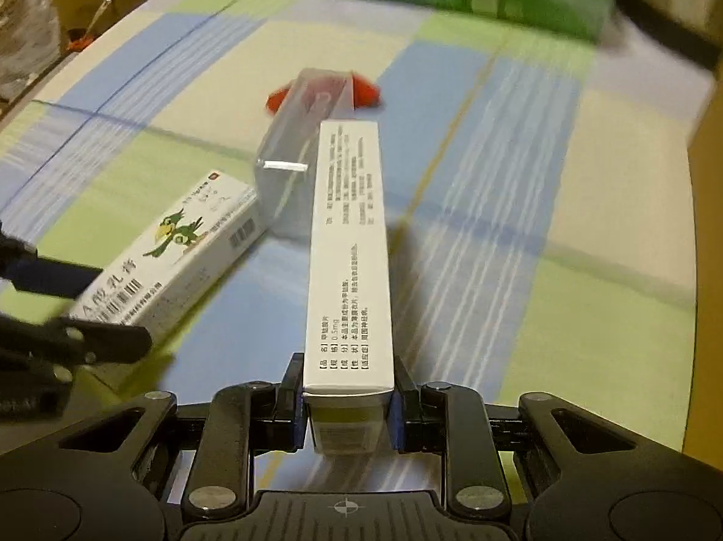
In camera-relative terms, what left/right, up/down and forward/back movement carries the cardboard box near (348, 375) to the position of the parrot box near (155, 282)? Round it.
=> Left by 3 inches, up by 1 inch, forward by 4 inches.
Compared with 2 inches, is the cardboard box near (348, 375) wider? Reply YES or NO.
=> NO.
